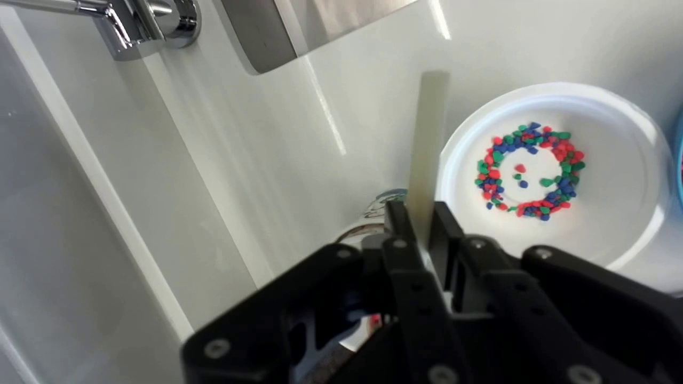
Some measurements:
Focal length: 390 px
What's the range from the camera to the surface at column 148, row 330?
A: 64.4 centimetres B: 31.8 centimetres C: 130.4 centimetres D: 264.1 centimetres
B
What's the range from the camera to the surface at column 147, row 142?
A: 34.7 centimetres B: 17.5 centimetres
A
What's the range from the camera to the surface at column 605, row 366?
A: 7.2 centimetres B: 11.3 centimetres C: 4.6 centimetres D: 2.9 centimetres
A
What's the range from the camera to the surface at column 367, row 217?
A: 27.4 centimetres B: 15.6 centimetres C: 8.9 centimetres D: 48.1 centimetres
A
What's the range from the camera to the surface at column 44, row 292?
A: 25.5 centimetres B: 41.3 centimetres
A
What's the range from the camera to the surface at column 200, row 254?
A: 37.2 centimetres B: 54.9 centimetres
A
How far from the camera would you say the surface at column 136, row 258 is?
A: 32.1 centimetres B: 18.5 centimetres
A
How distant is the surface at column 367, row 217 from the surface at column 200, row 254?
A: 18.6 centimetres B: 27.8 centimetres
A
